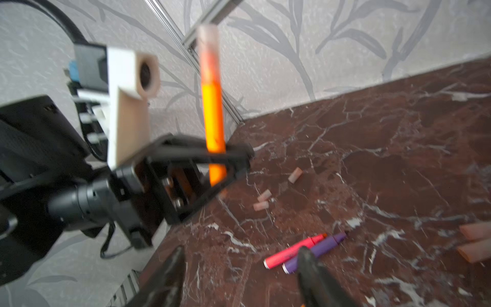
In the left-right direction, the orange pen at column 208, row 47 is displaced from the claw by 1.9 cm to the left.
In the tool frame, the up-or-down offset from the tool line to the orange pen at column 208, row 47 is 9.6 cm up.
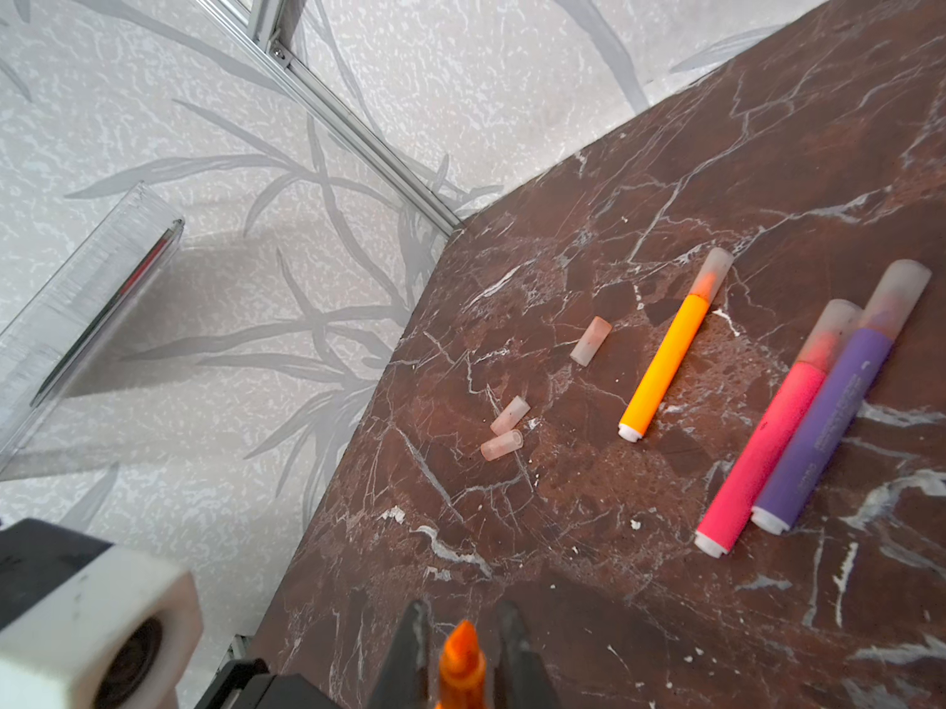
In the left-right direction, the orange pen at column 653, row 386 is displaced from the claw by 12.8 cm to the right.
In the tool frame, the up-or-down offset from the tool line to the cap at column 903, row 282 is 3.7 cm up.
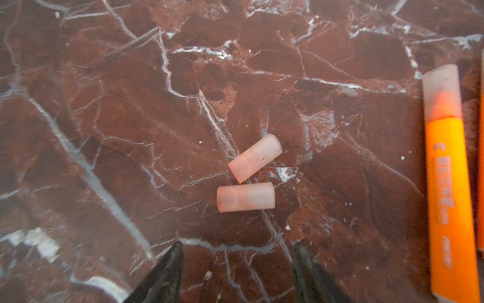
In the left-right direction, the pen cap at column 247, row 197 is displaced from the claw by 0.9 cm to the right.
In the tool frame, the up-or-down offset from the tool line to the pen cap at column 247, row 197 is 1.6 cm up.
